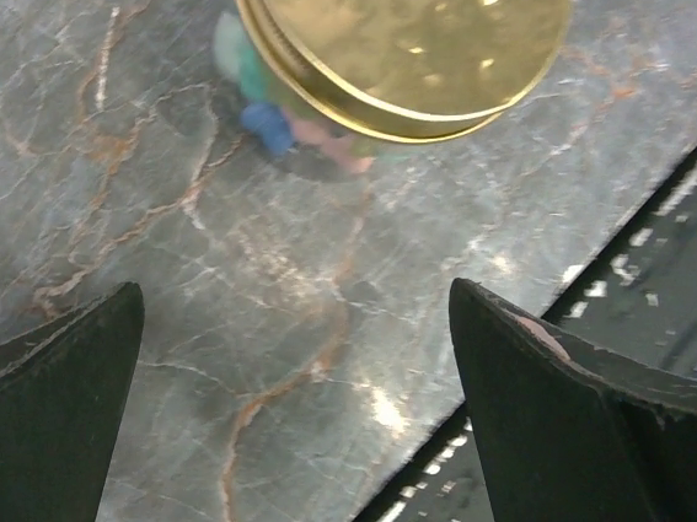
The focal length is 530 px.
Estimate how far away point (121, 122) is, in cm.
15.8
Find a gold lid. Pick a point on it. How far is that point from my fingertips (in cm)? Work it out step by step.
Where the fingertips would meet: pixel (293, 295), depth: about 14.9 cm
Gold lid: pixel (406, 25), depth: about 11.5 cm
Ahead = object depth - fingertip depth = 11.5 - 14.9 = -3.4 cm
Right of the fingertips: about 2.5 cm
Down from the fingertips: about -6.3 cm
Total distance = sqrt(ahead^2 + right^2 + down^2) = sqrt((-3.4)^2 + 2.5^2 + (-6.3)^2) = 7.6 cm
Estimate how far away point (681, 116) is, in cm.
23.4
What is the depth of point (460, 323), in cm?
13.9
